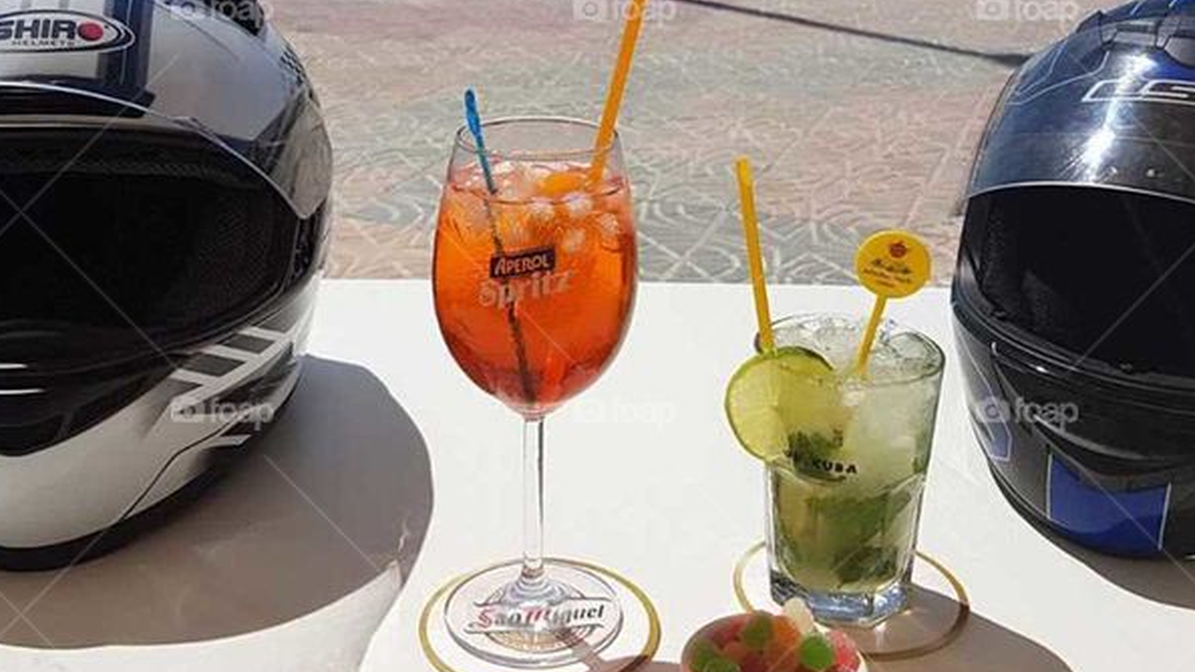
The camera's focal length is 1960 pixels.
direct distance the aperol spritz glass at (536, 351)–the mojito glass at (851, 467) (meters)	0.132
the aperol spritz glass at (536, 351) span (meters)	0.214
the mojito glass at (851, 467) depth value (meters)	0.763
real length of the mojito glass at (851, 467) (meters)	0.117
